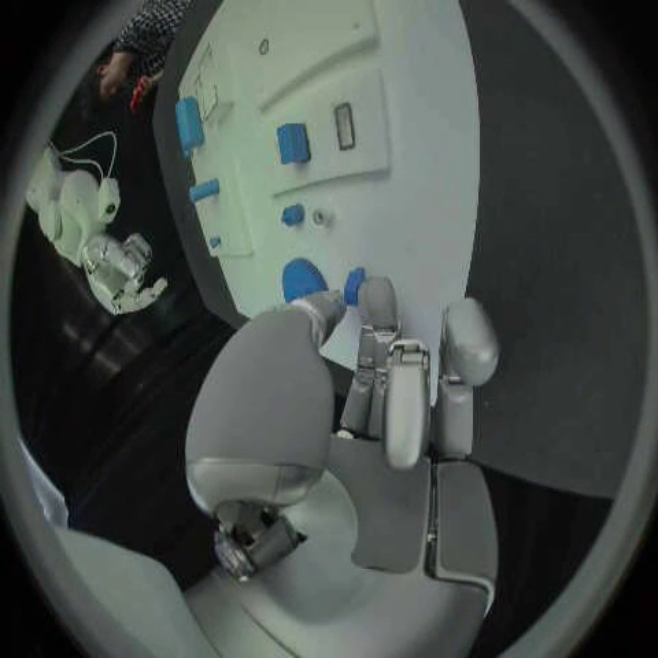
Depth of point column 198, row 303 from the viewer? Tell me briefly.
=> Maybe 44 inches.
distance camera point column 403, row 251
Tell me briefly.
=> Around 5 inches.
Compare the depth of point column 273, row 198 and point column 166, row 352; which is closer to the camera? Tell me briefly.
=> That would be point column 273, row 198.
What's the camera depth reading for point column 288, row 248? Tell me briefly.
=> That's 8 inches.
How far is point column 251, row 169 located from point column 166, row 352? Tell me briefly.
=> I get 48 inches.
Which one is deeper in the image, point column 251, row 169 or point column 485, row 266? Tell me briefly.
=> That's point column 251, row 169.
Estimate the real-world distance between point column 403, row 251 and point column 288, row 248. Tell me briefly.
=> Estimated: 5 inches.
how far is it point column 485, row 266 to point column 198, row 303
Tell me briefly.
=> Roughly 58 inches in a straight line.
